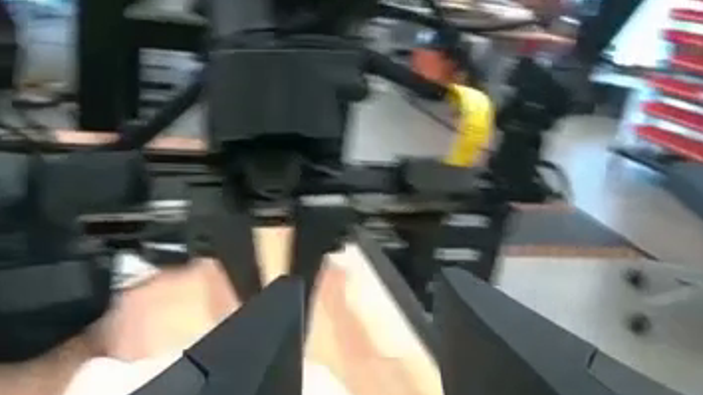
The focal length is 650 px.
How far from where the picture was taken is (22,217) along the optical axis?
0.452 m

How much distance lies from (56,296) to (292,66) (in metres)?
0.236

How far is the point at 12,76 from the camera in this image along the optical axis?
0.574 meters

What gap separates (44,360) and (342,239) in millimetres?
209

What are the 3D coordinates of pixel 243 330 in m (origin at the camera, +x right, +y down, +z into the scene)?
(-0.013, 0.016, 0.079)

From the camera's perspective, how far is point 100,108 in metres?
1.049

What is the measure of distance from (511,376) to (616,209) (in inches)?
133.18

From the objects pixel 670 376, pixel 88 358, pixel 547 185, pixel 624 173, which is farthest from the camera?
pixel 624 173

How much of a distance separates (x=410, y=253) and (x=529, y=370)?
67.9 cm

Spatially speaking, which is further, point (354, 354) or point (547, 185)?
point (547, 185)

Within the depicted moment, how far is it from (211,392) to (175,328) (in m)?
0.380

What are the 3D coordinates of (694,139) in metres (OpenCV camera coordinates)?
(1.852, -0.313, 3.562)

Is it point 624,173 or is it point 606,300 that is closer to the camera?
point 606,300

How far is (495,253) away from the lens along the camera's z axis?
30.35 inches

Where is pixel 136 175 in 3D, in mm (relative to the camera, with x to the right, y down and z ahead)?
(-94, -10, 276)

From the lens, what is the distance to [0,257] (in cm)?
38.7

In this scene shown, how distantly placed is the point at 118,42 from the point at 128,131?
1.456 ft

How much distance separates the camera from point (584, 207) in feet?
10.434

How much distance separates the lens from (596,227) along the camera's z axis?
9.611 feet

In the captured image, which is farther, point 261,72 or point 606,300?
point 606,300

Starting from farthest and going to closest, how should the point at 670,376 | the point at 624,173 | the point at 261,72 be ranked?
1. the point at 624,173
2. the point at 670,376
3. the point at 261,72

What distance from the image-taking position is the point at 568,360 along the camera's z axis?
73mm

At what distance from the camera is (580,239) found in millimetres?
2738
